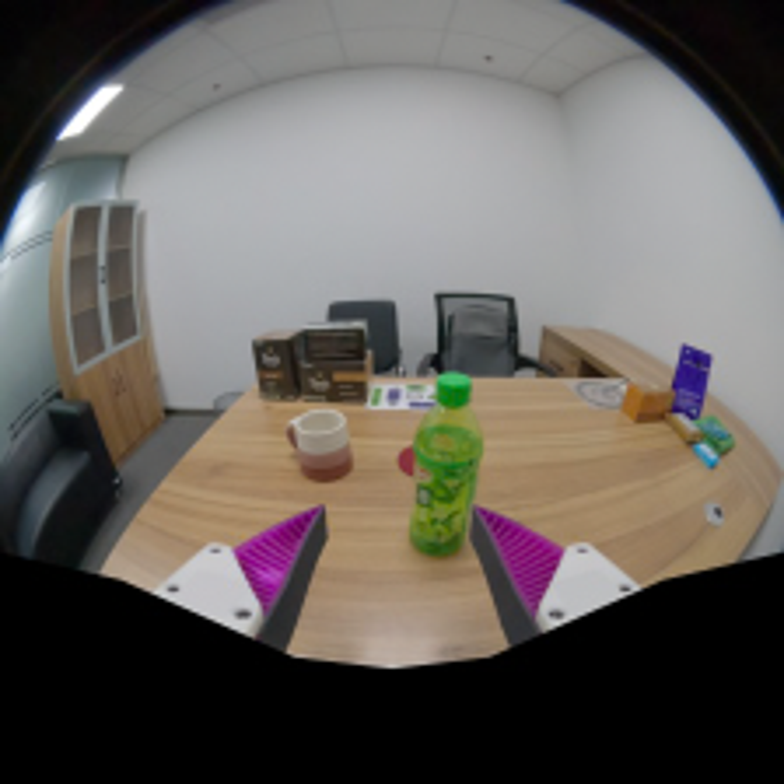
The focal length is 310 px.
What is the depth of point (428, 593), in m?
0.26
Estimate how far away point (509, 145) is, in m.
1.30
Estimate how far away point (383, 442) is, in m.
0.53
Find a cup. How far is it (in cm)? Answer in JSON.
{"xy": [320, 435], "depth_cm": 40.0}
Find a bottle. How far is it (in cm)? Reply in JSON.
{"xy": [446, 446], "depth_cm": 24.8}
